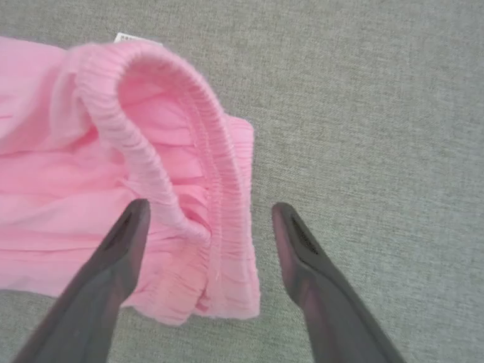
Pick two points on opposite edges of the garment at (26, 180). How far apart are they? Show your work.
True size ≈ 12.1 cm
Opposite edges: (20, 290), (34, 43)
Apparent size = sqrt((34 - 20)^2 + (290 - 43)^2) = 247 px
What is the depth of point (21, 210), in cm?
13.5
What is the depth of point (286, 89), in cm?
15.4
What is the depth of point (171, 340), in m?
0.144
